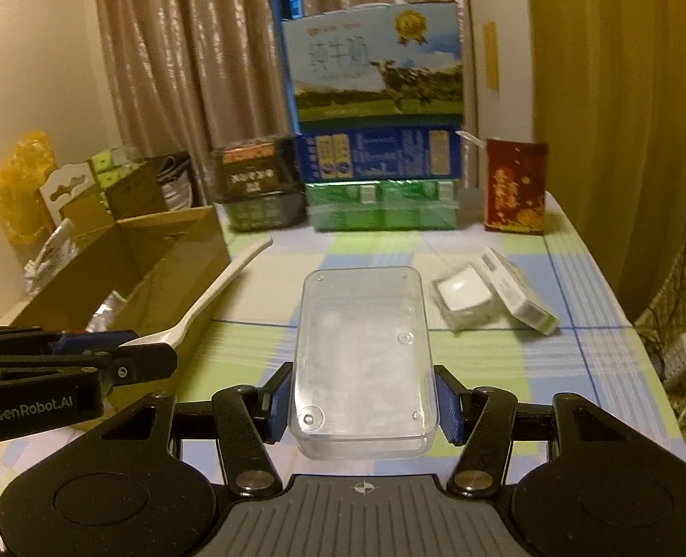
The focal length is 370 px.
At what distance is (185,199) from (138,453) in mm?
1778

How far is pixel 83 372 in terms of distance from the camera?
0.107 metres

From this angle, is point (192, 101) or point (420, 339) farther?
point (192, 101)

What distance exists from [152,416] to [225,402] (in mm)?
20

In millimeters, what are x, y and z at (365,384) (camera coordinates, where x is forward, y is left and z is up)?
(122, -8, -36)

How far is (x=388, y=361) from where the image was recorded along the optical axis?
12.7 centimetres

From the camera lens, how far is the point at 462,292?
43.7cm

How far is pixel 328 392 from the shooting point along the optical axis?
0.399 ft

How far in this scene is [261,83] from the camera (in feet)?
4.964

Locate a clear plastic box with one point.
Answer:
(362, 352)

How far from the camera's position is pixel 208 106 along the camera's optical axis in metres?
1.560

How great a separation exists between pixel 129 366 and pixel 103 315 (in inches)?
15.11

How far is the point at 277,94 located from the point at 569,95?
1261 millimetres

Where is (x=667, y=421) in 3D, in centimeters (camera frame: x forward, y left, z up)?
(25.0, -32.8, -14.6)

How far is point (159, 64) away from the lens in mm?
1497

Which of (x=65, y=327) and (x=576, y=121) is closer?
(x=65, y=327)

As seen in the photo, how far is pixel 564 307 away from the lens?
1.403 feet

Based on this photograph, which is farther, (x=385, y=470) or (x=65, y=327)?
(x=65, y=327)
